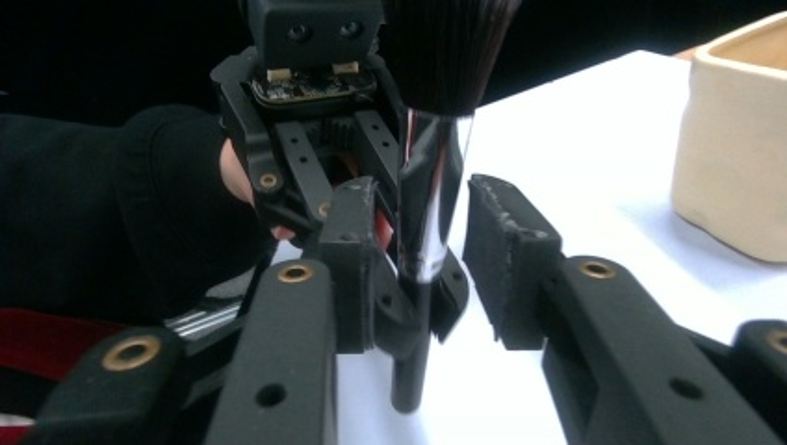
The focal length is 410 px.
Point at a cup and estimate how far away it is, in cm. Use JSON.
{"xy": [732, 139], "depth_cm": 21.1}
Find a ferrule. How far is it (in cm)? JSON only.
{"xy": [427, 203], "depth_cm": 9.2}
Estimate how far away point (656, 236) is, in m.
0.27
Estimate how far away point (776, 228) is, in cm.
21.1
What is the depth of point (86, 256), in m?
0.25
